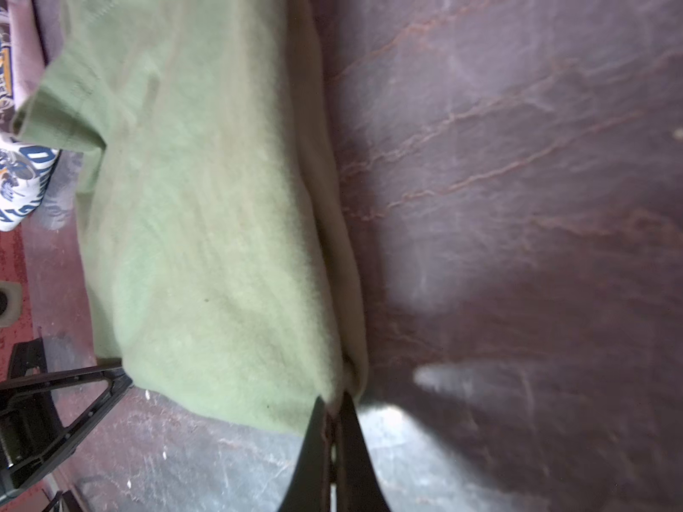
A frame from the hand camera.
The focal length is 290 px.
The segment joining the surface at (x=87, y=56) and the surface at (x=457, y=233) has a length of 20.3 centimeters.
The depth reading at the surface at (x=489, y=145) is 7.6 centimeters.
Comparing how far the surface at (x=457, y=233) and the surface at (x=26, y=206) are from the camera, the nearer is the surface at (x=457, y=233).
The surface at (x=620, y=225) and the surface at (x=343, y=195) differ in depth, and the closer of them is the surface at (x=620, y=225).
